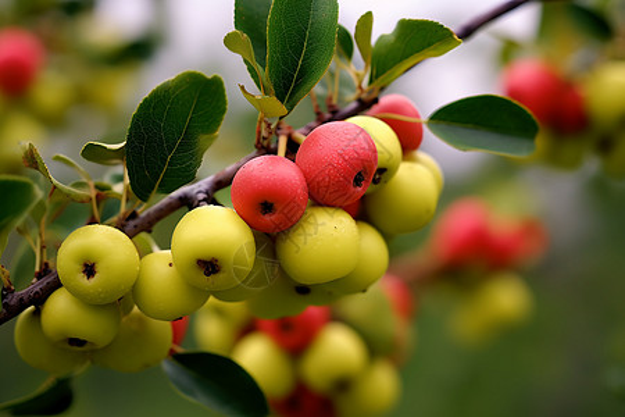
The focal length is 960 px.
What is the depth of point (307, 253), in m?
0.233
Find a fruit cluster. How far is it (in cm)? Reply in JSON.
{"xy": [240, 252], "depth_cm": 22.8}
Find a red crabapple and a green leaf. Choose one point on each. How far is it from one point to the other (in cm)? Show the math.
Red crabapple: pixel (338, 163), depth ≈ 23.3 cm
Green leaf: pixel (174, 132), depth ≈ 23.9 cm
Offset in the image plane ≈ 4.1 cm
Depth offset = 23.9 - 23.3 = 0.6 cm
Distance = √(offset in the image plane² + depth offset²) = √(4.1² + 0.6²) = 4.1 cm
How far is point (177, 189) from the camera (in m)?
0.250
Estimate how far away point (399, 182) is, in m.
0.258
